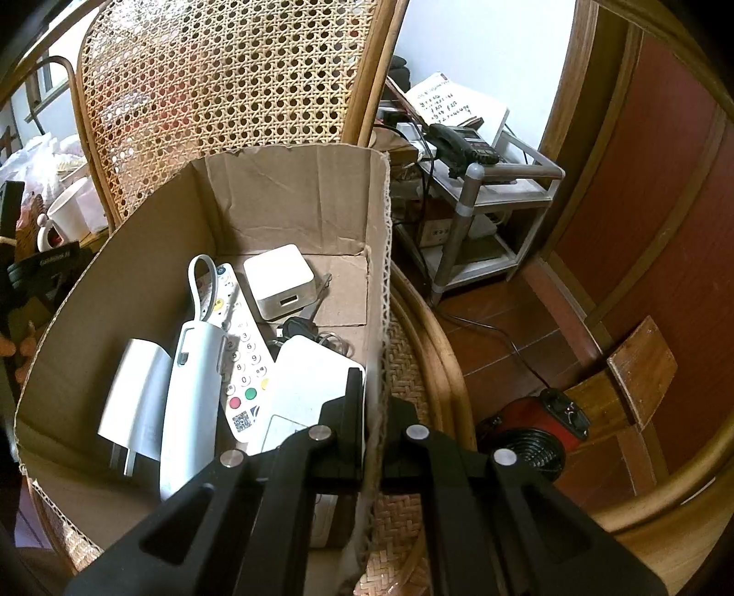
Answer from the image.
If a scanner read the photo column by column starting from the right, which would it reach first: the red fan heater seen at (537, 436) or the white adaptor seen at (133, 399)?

the red fan heater

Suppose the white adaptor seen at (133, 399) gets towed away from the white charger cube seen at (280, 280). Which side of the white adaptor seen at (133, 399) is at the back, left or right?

right

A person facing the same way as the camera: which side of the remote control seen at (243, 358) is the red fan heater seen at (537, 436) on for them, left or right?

right

